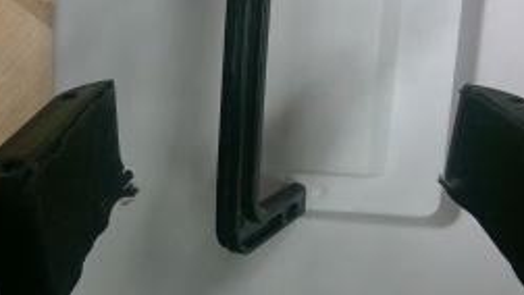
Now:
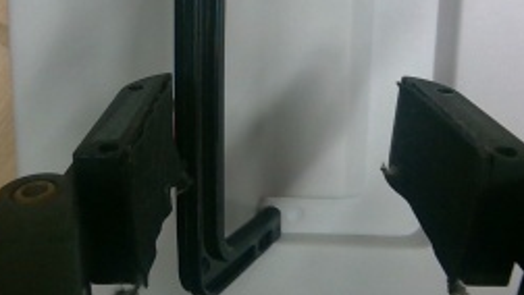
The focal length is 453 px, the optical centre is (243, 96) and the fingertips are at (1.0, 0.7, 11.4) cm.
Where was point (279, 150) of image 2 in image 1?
[307, 131]
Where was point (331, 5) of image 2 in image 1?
out of view
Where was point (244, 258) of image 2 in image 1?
[273, 225]
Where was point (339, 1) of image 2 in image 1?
out of view
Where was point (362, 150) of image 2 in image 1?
[386, 133]
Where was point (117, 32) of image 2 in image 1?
[160, 10]
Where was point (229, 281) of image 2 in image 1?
[261, 243]
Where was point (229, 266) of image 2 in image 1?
[262, 229]
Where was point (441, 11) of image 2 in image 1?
[465, 5]
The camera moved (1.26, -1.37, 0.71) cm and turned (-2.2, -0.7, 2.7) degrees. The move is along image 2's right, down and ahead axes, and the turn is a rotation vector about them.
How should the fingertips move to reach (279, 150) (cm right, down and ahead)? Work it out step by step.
Match in image 1: (307, 131)
Lens distortion: small
With the camera's turn undone = (307, 131) rotated by (2.2, 0.7, -2.7) degrees = (314, 110)
Shift in y = 110 - 150 = -40 px
Pixels from centre = 110 - 96 = 14 px
Depth = (focal length · move down - pixels from centre · move ahead) / shift = (453 · (-1.37) - 14 · 0.71) / (-40) = (-620.61 - 9.94) / (-40) = -630.55 / (-40) = 15.8 cm
Right of the camera = (x - centre x) · depth / focal length = (279 - 243) · 15.8 / 453 = 1.3 cm
Down from the camera = (y - centre y) · depth / focal length = (150 - 96) · 15.8 / 453 = 1.9 cm
Offset = (right, down, depth) - fingertips = (1.3, 1.9, 15.8) - (1.0, 0.7, 11.4) = (0.3, 1.2, 4.4) cm
Would the fingertips close on that exact spot? no
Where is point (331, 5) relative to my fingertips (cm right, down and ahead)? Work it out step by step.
Match in image 1: out of view, so can't triangulate
Estimated depth ≈ 14.3 cm
Right of the camera = (x - centre x) · depth / focal length = (331 - 243) · 14.3 / 453 = 2.8 cm
Down from the camera = (y - centre y) · depth / focal length = (5 - 96) · 14.3 / 453 = -2.9 cm
Offset = (right, down, depth) - fingertips = (2.8, -2.9, 14.3) - (1.0, 0.7, 11.4) = (1.8, -3.6, 2.9) cm
Would the fingertips close on that exact spot? no
